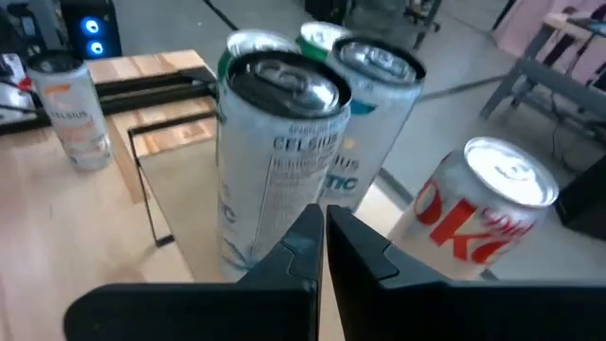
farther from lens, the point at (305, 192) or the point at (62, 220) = The point at (62, 220).
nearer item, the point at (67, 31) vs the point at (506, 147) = The point at (506, 147).
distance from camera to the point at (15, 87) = 479 millimeters.
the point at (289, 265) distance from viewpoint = 64 millimeters.
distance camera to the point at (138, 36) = 2344 millimeters.
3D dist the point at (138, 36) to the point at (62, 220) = 2432 millimeters.
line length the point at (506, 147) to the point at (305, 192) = 141 millimeters.
